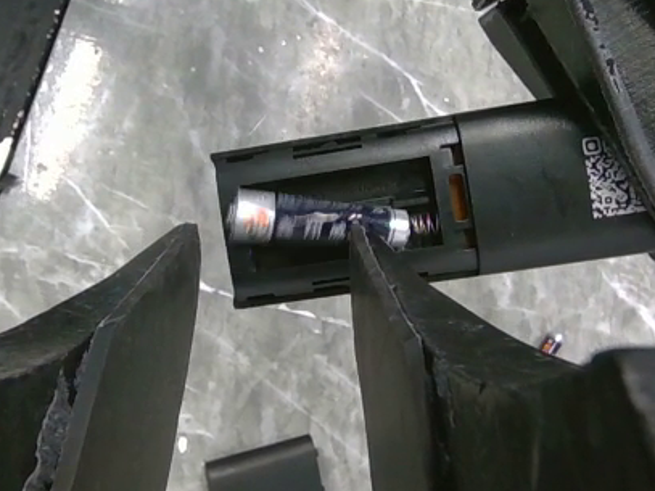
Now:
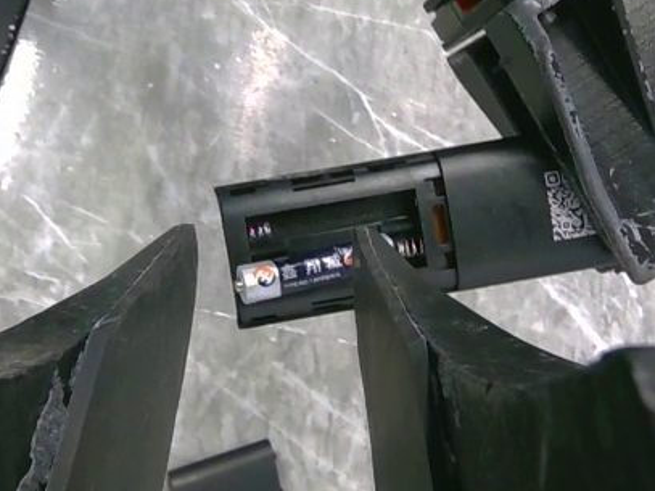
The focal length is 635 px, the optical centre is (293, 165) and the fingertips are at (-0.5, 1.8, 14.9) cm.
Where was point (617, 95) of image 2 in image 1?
out of view
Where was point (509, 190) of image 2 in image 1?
[539, 159]
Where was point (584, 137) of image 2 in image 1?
[626, 93]
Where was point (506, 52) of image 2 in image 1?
out of view
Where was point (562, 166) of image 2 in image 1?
[602, 131]
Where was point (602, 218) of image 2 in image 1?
[651, 190]
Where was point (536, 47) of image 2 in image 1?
out of view
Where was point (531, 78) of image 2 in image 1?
[562, 24]
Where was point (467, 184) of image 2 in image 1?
[490, 152]
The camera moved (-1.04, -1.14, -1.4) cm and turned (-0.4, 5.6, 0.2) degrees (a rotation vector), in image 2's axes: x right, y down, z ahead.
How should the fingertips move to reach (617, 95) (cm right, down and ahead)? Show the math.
Same point in image 1: out of view, so can't triangulate
Depth by eye ≈ 16.0 cm
Right of the camera = (x - centre x) · depth / focal length = (617 - 293) · 16.0 / 635 = 8.2 cm
Down from the camera = (y - centre y) · depth / focal length = (95 - 165) · 16.0 / 635 = -1.8 cm
From the fingertips = (right, down, depth) - fingertips = (8.2, -1.8, 16.0) - (-0.5, 1.8, 14.9) = (8.7, -3.6, 1.1) cm
Between the fingers? no
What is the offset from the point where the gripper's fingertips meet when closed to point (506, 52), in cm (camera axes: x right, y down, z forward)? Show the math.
Same point in image 1: out of view, so can't triangulate
Depth by eye ≈ 15.9 cm
Right of the camera = (x - centre x) · depth / focal length = (506 - 293) · 15.9 / 635 = 5.3 cm
Down from the camera = (y - centre y) · depth / focal length = (52 - 165) · 15.9 / 635 = -2.8 cm
From the fingertips = (right, down, depth) - fingertips = (5.3, -2.8, 15.9) - (-0.5, 1.8, 14.9) = (5.8, -4.6, 1.0) cm
Between the fingers? no
